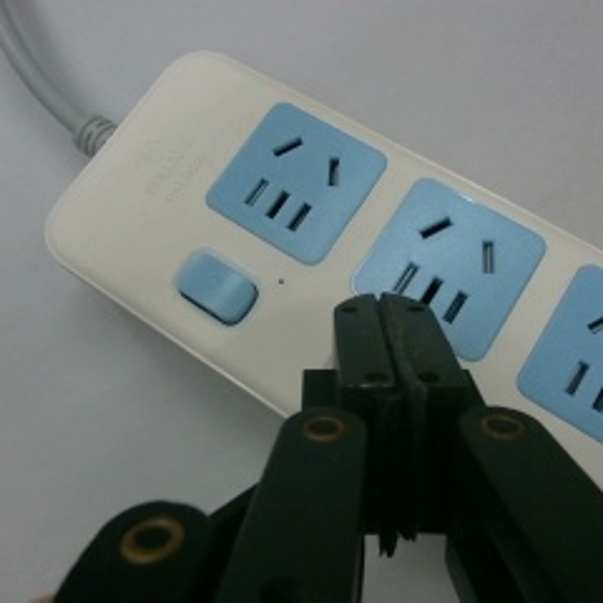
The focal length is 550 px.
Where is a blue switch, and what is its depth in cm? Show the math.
Location: (214, 282)
Edge pixels: (184, 265), (250, 310)
Span in pixels = sqrt((250 - 184)^2 + (310 - 265)^2) = 80 px
Real span: about 1.9 cm
Distance from the camera = focal length * real span / span in pixels = 550 * 1.9 / 80 = 13.1 cm
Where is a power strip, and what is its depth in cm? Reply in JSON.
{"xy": [247, 212], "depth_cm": 13.2}
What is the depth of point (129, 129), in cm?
14.2
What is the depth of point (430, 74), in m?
0.175
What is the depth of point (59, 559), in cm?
14.0
